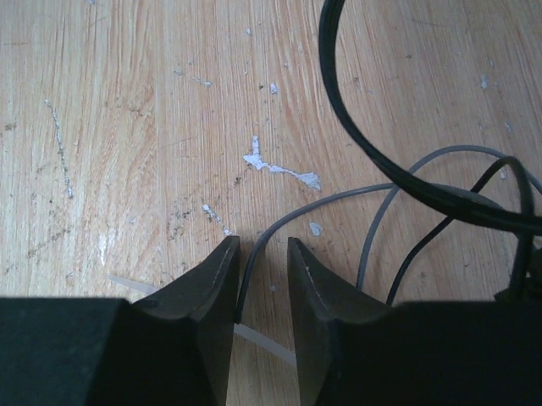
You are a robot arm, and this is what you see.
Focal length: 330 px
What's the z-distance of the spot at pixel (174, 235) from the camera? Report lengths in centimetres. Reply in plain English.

It's 15.5 centimeters away.

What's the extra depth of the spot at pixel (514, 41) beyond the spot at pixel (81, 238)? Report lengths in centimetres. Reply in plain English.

Something like 3.7 centimeters.

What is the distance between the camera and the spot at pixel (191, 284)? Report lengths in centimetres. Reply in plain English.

9.0 centimeters or so.

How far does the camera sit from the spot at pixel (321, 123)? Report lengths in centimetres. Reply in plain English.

The depth is 17.0 centimeters.

